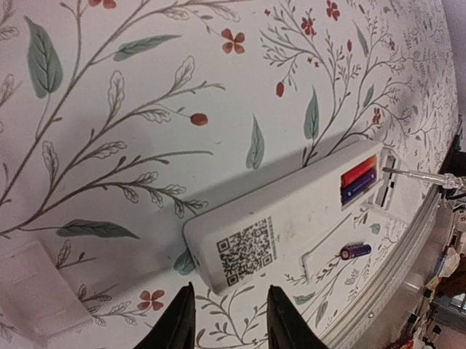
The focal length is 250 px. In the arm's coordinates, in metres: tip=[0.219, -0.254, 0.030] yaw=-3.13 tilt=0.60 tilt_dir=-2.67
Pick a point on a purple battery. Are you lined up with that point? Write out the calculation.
Purple battery: at (350, 252)
Spot straight below the gripper: (221, 285)
Offset right in the image ≈ 0.129 m
Offset up in the image ≈ -0.033 m, ignoring height (the point only appears above the landing spot because of the viewpoint)
Image right, in the arm's axes = (cos(yaw), sin(yaw)) = (cos(-3.13), sin(-3.13)) = (-1.000, -0.012)
Image up, in the arm's axes = (-sin(yaw), cos(yaw)) = (0.012, -1.000)
Move = offset right × image right + offset up × image up = 0.129 × (-1.000, -0.012) + (-0.033) × (0.012, -1.000) = (-0.129, 0.031) m
Target = tip + move = (0.219, -0.254) + (-0.129, 0.031) = (0.090, -0.223) m
Length of the move = √((-0.129)² + 0.031²) = 0.133 m
Lined up (within 0.02 m)? 0.133 ≥ 0.02, so no
